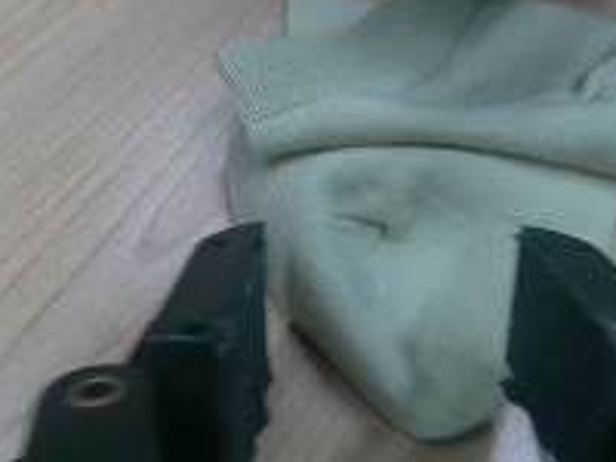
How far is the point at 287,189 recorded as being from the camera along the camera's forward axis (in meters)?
0.106

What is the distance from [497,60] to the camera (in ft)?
0.464

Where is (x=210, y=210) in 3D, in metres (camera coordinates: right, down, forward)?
(-0.018, -0.004, 0.127)

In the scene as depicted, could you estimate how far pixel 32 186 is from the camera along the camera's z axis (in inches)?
5.00

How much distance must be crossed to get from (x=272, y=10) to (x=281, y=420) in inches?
3.76

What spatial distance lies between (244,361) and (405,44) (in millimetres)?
85

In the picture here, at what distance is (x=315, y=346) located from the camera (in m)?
0.113

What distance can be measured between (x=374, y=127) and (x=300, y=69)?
17mm

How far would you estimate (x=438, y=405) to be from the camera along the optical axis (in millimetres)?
107

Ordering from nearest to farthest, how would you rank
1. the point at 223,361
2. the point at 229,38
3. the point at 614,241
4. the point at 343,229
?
the point at 223,361, the point at 343,229, the point at 614,241, the point at 229,38

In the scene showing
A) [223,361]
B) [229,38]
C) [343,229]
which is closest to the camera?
[223,361]

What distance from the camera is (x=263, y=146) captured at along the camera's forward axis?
10.7 centimetres

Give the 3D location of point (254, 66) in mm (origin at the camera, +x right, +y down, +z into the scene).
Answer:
(-9, -27, 112)

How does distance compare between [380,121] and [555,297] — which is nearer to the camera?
[555,297]

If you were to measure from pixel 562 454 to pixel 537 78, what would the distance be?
89 mm

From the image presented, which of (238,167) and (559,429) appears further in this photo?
(238,167)

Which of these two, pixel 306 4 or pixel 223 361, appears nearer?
pixel 223 361

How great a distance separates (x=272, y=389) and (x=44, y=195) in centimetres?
5.7

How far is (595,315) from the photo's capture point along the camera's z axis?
0.071 m

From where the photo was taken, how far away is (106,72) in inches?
5.64

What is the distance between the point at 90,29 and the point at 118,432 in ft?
0.369

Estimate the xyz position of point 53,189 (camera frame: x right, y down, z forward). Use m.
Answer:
(-0.047, -0.008, 0.127)

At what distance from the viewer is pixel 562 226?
0.395 ft
